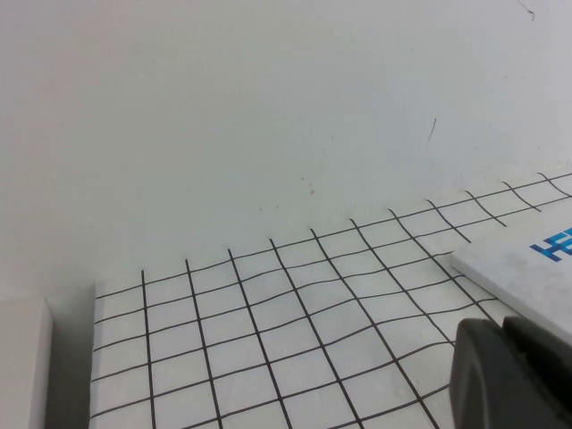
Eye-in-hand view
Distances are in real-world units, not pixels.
The distance of pixel (x=272, y=207) from pixel (x=455, y=284) is about 8.9 inches.
The distance of pixel (x=28, y=212) from pixel (x=45, y=178) is about 1.8 inches.
The distance of pixel (x=70, y=259) from pixel (x=382, y=369) is about 14.3 inches.
